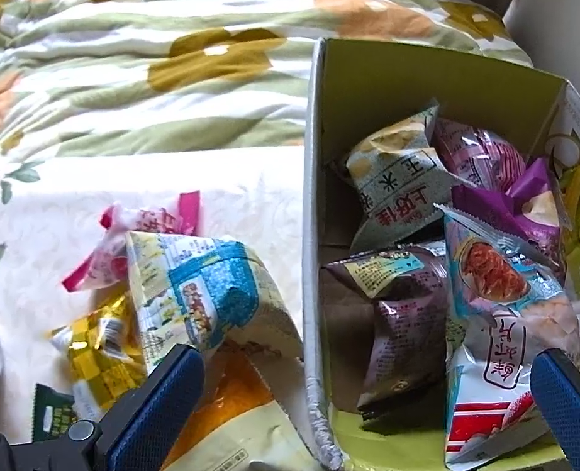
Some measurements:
lens-to-pink packet near (113, 251) distance (mm):
271
the flowered quilt near (117, 63) camera distance (mm):
746
viewer distance to the green cardboard box near (351, 87) (mm):
308
closest between the blue-and-cream bag near (206, 295) and pixel (465, 24):
blue-and-cream bag near (206, 295)
depth of the orange-and-cream bag near (231, 439) (mm):
192
lens-to-pixel (167, 210) distance (mm):
335
